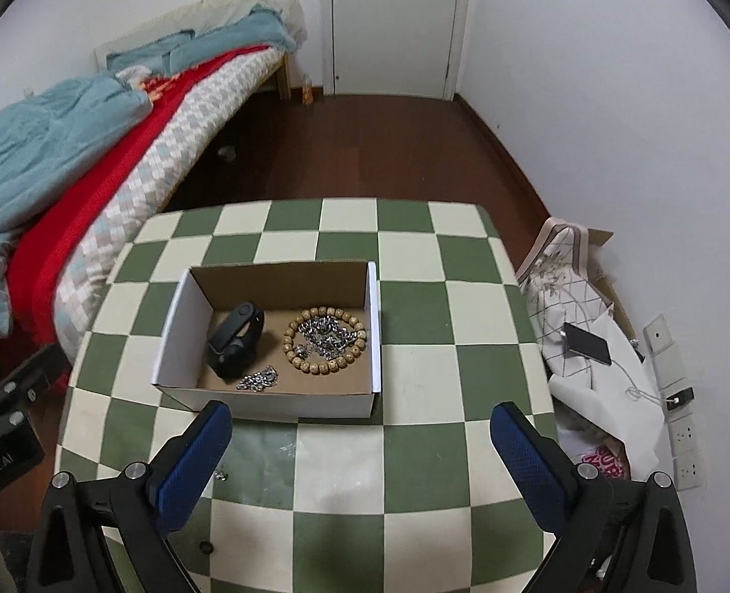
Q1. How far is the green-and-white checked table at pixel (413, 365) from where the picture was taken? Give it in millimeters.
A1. 280

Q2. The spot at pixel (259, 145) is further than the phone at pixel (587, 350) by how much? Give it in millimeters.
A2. 822

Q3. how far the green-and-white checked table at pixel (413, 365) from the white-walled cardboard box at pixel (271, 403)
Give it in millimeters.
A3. 133

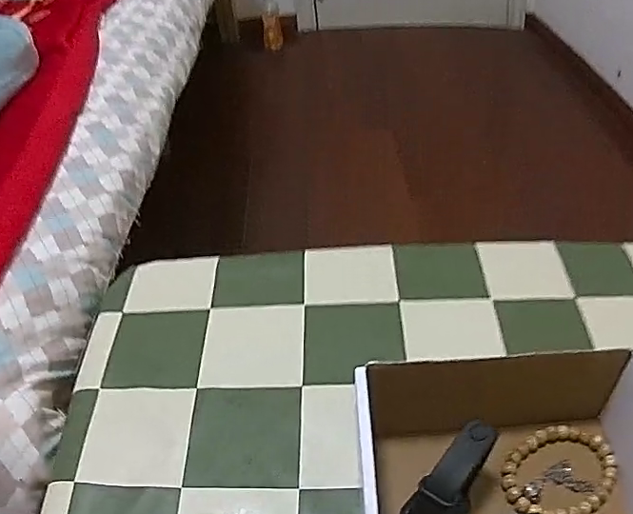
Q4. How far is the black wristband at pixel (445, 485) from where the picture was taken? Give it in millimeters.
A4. 276

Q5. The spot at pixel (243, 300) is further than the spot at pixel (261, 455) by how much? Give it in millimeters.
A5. 106

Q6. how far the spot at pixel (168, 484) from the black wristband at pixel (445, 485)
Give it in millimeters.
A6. 169

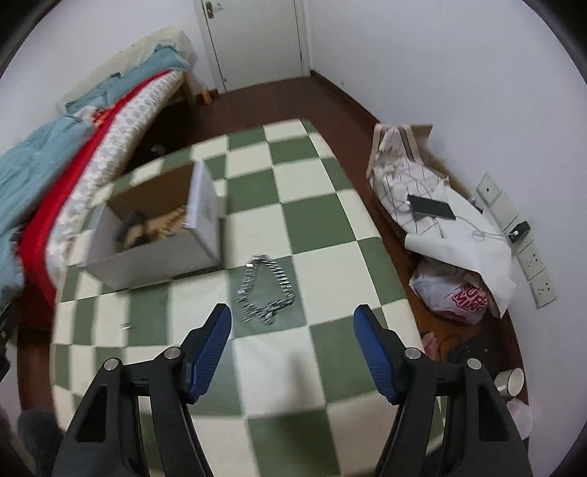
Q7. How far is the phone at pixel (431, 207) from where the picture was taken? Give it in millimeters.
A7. 534

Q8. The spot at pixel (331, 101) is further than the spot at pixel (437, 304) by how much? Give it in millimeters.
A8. 853

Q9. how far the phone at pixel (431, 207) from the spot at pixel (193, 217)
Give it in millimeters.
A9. 592

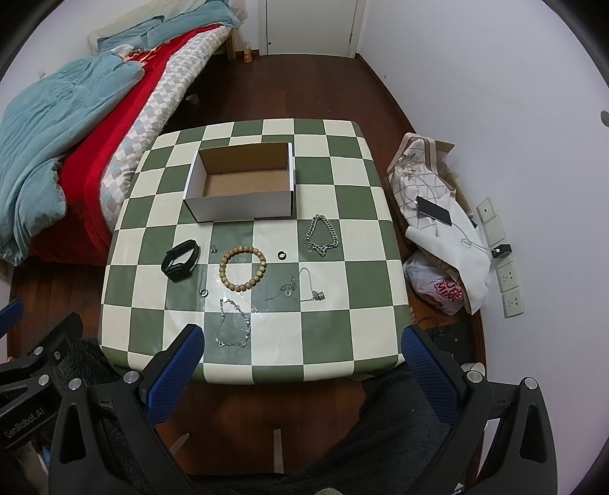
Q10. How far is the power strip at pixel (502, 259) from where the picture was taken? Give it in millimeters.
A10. 590

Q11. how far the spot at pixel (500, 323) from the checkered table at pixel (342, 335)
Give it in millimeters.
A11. 694

